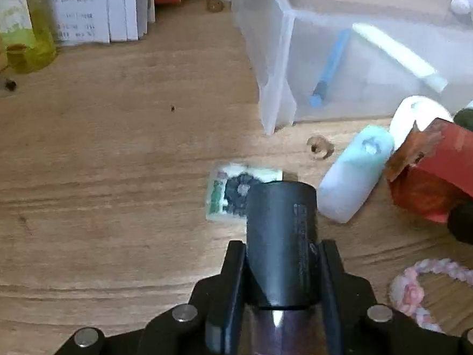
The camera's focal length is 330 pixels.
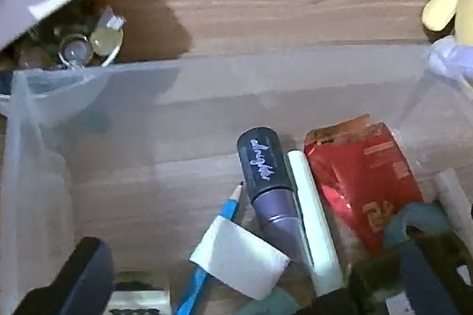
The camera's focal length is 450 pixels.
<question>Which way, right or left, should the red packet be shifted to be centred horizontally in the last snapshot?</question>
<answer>left</answer>
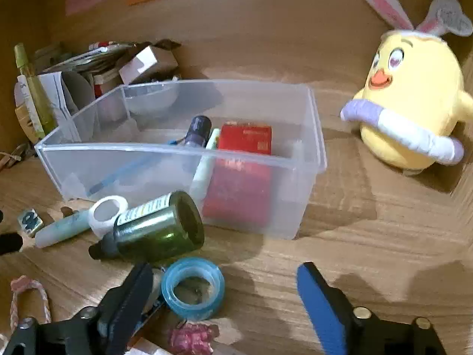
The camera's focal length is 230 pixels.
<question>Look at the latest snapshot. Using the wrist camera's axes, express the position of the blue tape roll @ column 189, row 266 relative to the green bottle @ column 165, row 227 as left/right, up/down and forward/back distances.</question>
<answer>right 13 mm, then down 26 mm, then forward 8 mm</answer>
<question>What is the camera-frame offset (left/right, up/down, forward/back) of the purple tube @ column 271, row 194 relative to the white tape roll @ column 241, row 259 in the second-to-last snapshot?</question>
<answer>right 14 mm, then up 22 mm, then forward 50 mm</answer>
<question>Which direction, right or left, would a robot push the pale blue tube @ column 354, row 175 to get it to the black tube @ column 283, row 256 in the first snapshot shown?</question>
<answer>left</answer>
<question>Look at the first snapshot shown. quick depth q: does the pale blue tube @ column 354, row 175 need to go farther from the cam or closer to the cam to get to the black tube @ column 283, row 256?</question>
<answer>closer</answer>
